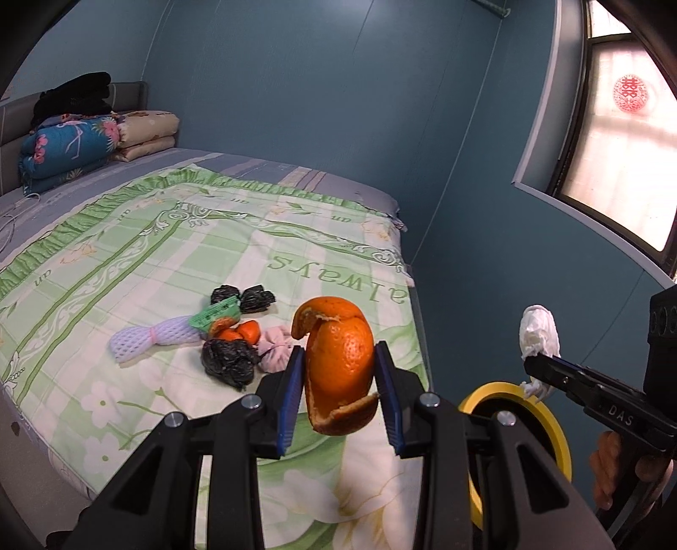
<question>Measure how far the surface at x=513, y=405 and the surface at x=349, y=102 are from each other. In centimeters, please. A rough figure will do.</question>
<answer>Around 174 cm.</answer>
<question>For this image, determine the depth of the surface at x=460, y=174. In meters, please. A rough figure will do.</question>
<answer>1.35 m, roughly.</answer>
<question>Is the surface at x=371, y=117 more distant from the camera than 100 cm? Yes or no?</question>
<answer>Yes</answer>
